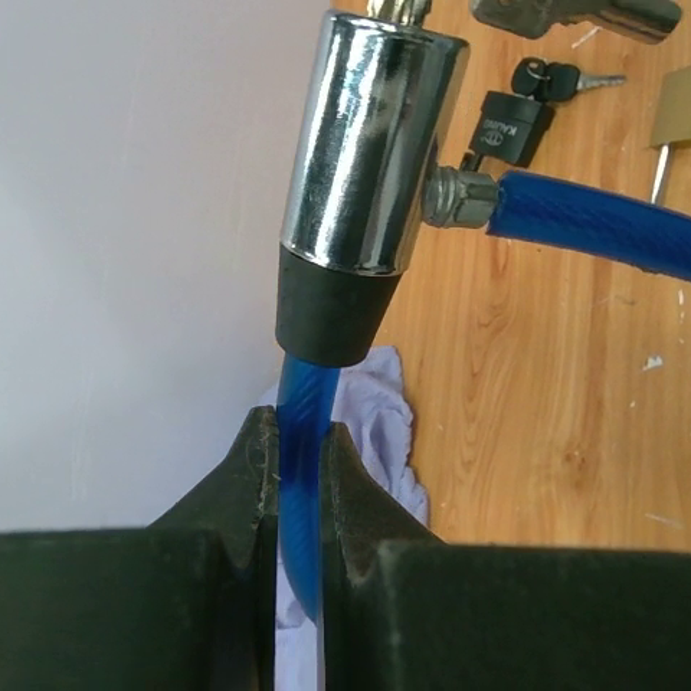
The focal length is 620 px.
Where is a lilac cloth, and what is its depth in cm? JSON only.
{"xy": [373, 411], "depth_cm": 56.9}
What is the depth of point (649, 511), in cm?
36.9
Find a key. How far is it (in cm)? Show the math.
Location: (567, 79)
Edge pixels: (544, 82), (624, 82)
Size in pixels = 624 - 544 = 80 px
True size ≈ 5.8 cm
Depth = focal length × true size / size in pixels = 620 × 5.8 / 80 = 45.0 cm
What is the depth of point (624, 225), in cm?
11.8
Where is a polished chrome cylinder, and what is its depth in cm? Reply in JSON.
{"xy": [390, 65], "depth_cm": 9.4}
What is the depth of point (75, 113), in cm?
66.9
